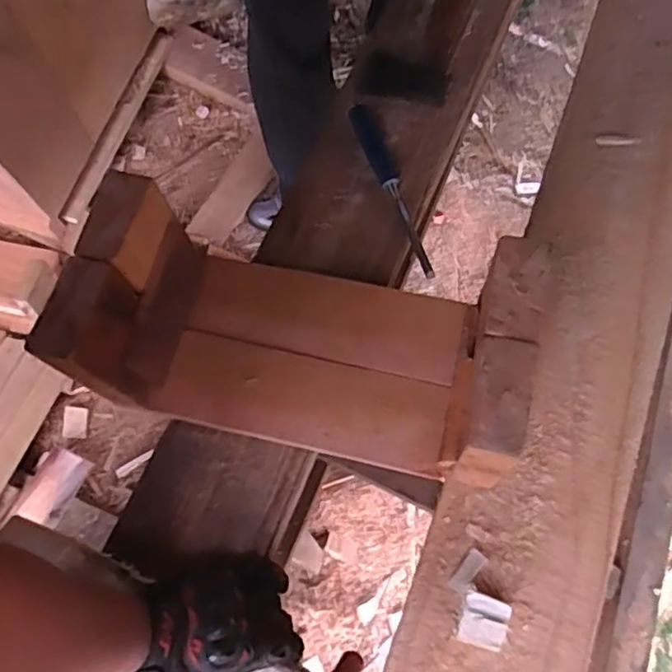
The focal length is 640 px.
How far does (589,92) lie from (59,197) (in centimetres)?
102.3

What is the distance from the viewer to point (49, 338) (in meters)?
0.507

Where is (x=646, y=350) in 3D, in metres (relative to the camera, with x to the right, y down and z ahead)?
(0.320, 0.015, 0.657)

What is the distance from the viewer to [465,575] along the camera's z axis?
0.589 meters

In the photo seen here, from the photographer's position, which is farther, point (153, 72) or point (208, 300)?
point (153, 72)

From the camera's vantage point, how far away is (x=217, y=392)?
0.655m

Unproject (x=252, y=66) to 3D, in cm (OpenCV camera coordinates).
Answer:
(-14.8, -47.7, 112.7)

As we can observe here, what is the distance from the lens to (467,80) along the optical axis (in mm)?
788

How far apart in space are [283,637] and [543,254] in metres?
0.398

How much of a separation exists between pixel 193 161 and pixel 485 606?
1.230 meters

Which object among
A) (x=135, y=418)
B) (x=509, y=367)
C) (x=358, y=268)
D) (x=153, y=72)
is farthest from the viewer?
(x=153, y=72)

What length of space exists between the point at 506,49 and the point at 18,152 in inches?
48.30

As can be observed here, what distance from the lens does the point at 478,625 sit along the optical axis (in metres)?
0.565

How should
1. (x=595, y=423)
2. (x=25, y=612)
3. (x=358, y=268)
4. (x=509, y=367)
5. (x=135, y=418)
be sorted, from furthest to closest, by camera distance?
1. (x=135, y=418)
2. (x=358, y=268)
3. (x=595, y=423)
4. (x=509, y=367)
5. (x=25, y=612)

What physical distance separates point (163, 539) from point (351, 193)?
42.4 centimetres

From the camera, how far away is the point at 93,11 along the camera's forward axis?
3.997 feet

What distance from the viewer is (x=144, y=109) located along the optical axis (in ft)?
4.969

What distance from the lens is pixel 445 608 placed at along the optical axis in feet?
1.935

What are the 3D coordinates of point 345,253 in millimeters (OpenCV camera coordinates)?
(11, -94, 727)

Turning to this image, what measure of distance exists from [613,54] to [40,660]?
857 mm

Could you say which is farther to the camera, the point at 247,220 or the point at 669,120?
the point at 247,220

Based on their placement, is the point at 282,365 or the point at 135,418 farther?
the point at 135,418

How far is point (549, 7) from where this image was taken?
5.624 feet
